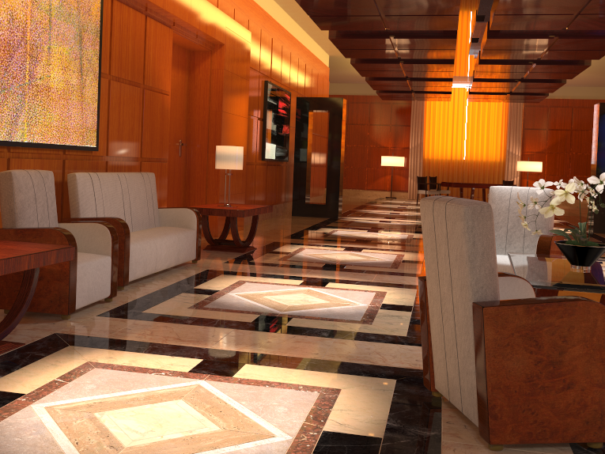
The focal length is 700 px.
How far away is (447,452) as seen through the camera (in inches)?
108

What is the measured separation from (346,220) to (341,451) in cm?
1154

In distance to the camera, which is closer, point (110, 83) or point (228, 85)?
point (110, 83)

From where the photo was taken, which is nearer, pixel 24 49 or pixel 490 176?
pixel 24 49

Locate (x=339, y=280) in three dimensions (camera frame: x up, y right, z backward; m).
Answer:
(-0.50, 0.35, -6.69)

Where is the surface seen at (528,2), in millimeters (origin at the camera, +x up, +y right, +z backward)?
(2885, 2912, -8915)

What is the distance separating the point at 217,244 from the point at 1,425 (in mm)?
5897

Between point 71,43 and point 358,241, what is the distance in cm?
543

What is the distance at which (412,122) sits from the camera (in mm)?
25271

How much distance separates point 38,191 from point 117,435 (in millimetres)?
2649

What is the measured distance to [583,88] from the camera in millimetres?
24231

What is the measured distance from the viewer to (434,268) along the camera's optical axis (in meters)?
3.15

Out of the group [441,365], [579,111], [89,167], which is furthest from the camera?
[579,111]

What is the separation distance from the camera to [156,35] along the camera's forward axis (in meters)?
7.80

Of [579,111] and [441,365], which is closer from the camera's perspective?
[441,365]

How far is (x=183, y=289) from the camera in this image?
19.3ft

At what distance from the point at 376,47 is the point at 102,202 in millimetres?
7854

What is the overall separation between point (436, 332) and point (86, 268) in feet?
8.49

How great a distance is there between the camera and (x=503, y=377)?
272 centimetres

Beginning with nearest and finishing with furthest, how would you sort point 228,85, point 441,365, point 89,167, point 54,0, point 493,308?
point 493,308 < point 441,365 < point 54,0 < point 89,167 < point 228,85

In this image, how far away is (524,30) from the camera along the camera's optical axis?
11135 mm

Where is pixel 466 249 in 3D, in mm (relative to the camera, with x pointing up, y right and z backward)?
(-87, 641, -2771)

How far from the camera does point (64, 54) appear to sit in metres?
5.84
